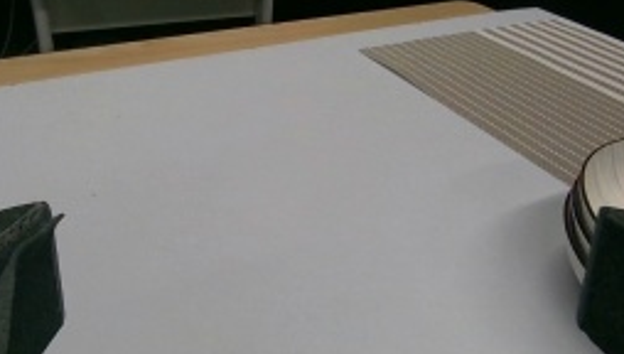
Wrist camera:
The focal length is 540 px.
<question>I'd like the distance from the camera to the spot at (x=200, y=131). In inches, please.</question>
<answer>The camera is 13.9 in from the spot at (x=200, y=131).</answer>
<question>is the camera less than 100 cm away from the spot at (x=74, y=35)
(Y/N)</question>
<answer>N</answer>
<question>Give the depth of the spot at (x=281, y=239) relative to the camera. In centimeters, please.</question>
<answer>The camera is 27.5 cm from the spot at (x=281, y=239).</answer>
